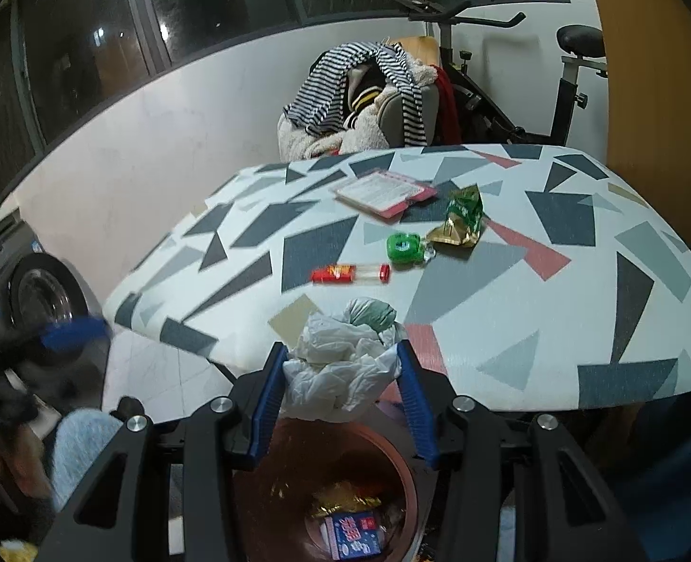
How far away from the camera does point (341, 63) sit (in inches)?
31.58

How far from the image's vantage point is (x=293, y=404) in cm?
11.0

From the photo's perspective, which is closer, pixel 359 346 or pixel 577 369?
pixel 359 346

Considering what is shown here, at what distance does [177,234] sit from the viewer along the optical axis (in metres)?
0.569

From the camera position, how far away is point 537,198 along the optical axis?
340mm

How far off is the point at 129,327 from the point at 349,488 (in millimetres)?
463

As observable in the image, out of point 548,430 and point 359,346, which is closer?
point 548,430

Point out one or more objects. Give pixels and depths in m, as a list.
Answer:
- bag (341, 357): 0.116 m
- counter (555, 334): 0.189 m

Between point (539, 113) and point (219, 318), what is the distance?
1408 millimetres

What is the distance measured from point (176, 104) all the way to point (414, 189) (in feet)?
3.645

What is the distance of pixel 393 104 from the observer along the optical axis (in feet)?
2.347

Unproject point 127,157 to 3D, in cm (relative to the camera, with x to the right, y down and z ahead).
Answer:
(-92.1, -52.0, 89.7)

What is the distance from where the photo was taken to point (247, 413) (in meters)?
0.077

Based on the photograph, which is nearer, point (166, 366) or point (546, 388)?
point (546, 388)

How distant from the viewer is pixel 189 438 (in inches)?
2.39

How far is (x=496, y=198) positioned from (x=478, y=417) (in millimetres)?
375

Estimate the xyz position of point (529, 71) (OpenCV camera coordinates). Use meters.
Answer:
(0.806, -0.904, 0.832)

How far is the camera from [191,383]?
880mm
